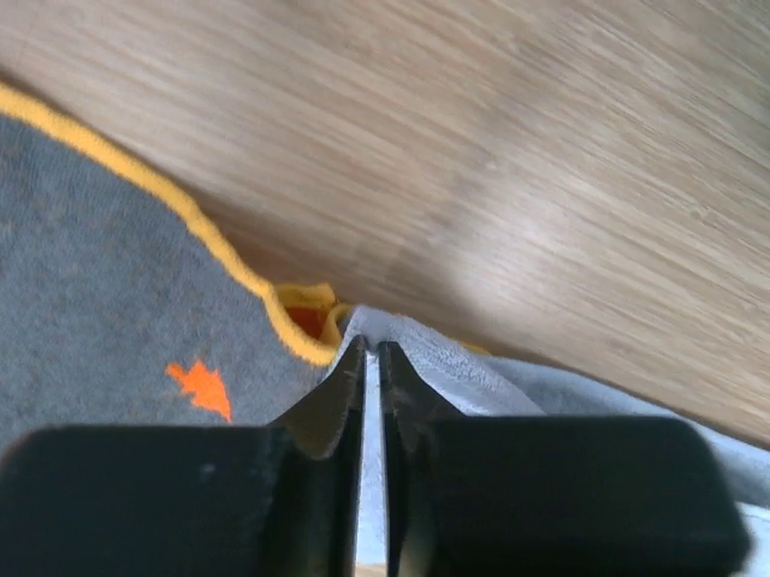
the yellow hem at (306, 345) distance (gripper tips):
4 cm
